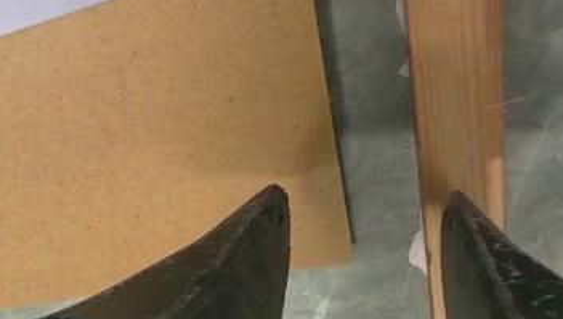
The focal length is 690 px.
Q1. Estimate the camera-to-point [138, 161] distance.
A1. 163 millimeters

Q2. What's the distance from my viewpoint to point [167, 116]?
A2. 156 millimeters

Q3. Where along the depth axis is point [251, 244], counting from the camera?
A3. 111 millimeters

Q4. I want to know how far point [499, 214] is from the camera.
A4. 165 millimeters

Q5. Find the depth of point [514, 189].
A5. 169 millimeters

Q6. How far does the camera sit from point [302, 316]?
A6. 199 millimeters

